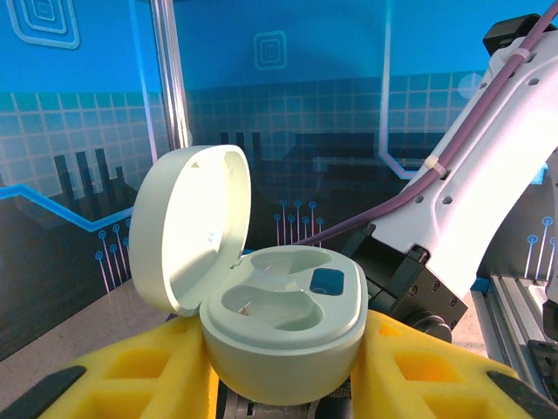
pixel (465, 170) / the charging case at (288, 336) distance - 18.5 cm
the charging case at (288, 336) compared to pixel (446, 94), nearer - the charging case at (288, 336)
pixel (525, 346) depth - 50.7 cm
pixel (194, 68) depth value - 81.0 cm
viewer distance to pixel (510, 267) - 68.3 cm
